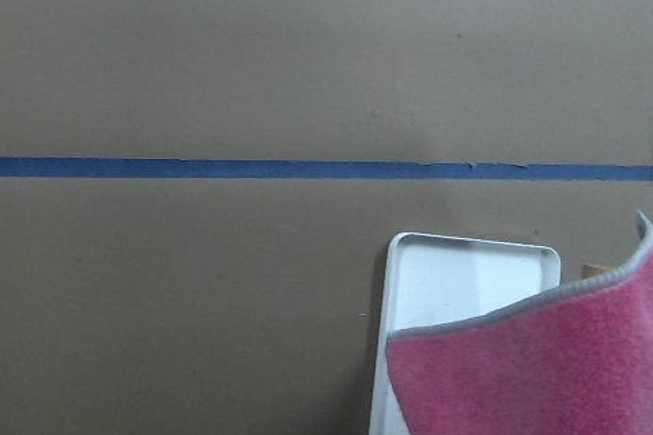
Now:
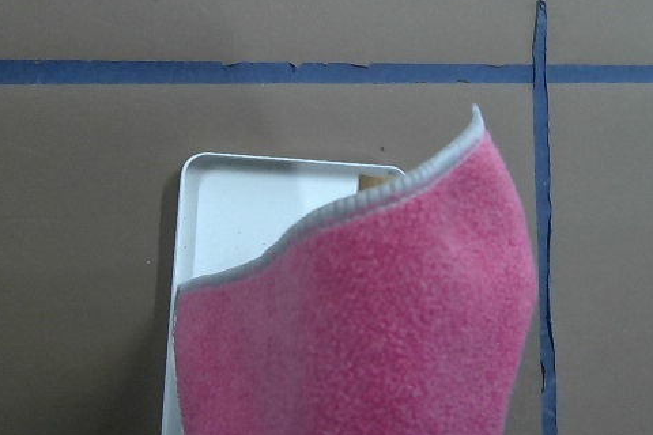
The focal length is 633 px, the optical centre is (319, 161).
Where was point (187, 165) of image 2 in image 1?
[394, 241]
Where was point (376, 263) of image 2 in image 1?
[603, 324]
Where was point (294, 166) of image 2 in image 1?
[471, 244]
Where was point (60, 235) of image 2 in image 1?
[303, 291]
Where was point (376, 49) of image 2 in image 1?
[532, 153]
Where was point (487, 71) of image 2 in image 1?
[619, 171]
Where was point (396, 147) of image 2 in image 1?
[547, 231]
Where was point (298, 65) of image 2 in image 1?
[475, 166]
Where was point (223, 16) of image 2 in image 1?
[421, 129]
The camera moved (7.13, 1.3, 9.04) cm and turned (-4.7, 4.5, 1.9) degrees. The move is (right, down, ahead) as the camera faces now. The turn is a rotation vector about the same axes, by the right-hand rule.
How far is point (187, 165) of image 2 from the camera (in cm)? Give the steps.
Match in image 1: (394, 241)
Lens distortion: small
Without the rotation = (394, 241) rotated by (4.7, -4.5, -1.9) degrees = (345, 187)
Parallax in x = 345 - 187 = 158 px
Pixels from centre = 345 - 319 = 26 px
Depth = (focal length × move right - pixels from centre × move ahead) / parallax = (633 × 7.13 - 26 × 9.04) / 158 = (4513.29 - 235.04) / 158 = 4278.25 / 158 = 27.1 cm
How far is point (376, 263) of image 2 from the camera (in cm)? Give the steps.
Match in image 1: (603, 324)
Lens distortion: small
Without the rotation = (603, 324) rotated by (4.7, -4.5, -1.9) degrees = (545, 257)
Parallax in x = 545 - 376 = 169 px
Pixels from centre = 545 - 319 = 226 px
Depth = (focal length × move right - pixels from centre × move ahead) / parallax = (633 × 7.13 - 226 × 9.04) / 169 = (4513.29 - 2043.04) / 169 = 2470.25 / 169 = 14.6 cm
